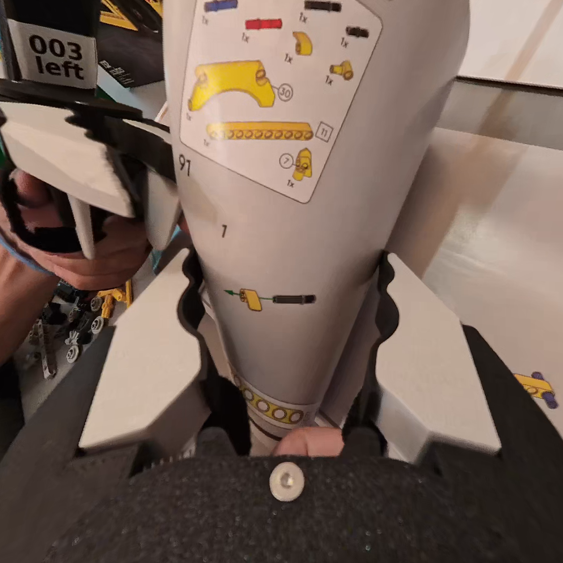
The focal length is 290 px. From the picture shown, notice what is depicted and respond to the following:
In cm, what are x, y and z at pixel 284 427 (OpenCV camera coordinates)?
(0.2, 7.1, 14.1)

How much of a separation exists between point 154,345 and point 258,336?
47 millimetres

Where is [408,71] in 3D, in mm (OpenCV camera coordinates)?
(39, -65, 88)

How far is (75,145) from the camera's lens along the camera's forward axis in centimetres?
10.1

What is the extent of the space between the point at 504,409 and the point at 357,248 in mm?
67

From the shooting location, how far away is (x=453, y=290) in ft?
0.491

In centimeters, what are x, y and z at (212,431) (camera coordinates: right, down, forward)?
(-1.4, 3.1, 6.1)

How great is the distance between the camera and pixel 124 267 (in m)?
0.219

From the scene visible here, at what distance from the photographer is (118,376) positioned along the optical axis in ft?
0.244

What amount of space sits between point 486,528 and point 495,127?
19.8 cm

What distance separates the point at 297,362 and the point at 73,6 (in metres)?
0.221

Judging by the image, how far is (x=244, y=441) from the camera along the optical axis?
0.191 m

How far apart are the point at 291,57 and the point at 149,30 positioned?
0.361m

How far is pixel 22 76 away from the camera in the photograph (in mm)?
172

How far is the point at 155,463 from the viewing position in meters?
0.064

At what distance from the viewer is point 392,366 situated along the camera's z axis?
74 mm

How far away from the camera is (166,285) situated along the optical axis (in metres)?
0.107

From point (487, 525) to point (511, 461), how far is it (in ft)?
0.055
